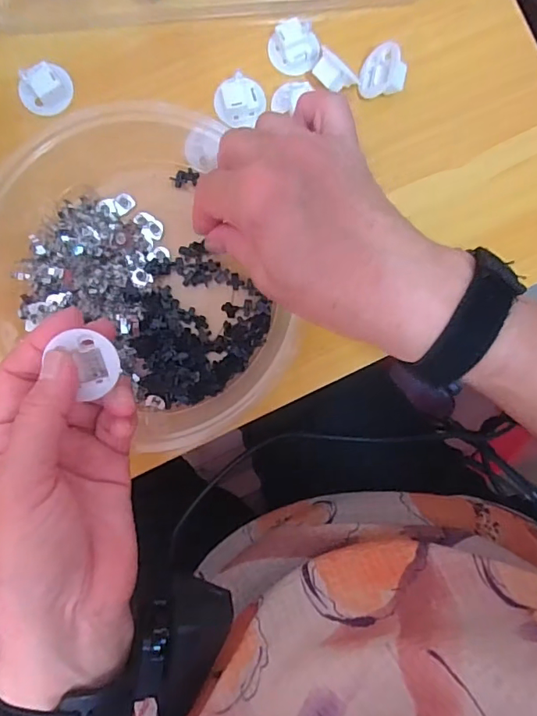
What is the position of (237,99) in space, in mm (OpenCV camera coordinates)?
(-19, -161, 310)

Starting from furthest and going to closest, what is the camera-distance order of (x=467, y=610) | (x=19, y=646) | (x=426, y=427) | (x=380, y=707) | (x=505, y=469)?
(x=505, y=469) → (x=426, y=427) → (x=467, y=610) → (x=380, y=707) → (x=19, y=646)

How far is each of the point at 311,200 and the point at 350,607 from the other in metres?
0.210

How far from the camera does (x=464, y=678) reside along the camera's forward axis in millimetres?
203

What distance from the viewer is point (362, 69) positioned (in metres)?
0.325

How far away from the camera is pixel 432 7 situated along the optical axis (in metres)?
0.327

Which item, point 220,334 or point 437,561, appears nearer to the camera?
point 437,561

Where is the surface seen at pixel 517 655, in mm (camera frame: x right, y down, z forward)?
(100, 119, 199)

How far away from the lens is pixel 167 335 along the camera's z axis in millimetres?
305

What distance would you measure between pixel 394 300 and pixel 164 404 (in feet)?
0.536

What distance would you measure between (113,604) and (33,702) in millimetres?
44

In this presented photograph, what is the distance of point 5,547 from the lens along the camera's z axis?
0.190 meters

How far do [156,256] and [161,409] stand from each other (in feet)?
0.314

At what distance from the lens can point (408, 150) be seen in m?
0.330

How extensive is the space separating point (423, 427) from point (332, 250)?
0.267 m

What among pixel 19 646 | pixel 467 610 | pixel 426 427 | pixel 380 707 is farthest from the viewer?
pixel 426 427

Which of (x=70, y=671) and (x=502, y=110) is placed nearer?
(x=70, y=671)

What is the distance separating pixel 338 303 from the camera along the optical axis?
0.686 feet

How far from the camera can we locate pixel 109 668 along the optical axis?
213 mm

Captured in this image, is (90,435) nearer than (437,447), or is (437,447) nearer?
(90,435)

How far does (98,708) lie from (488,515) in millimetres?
259

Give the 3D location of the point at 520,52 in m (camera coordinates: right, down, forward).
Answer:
(0.168, -0.204, 0.332)

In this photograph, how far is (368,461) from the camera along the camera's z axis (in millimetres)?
447
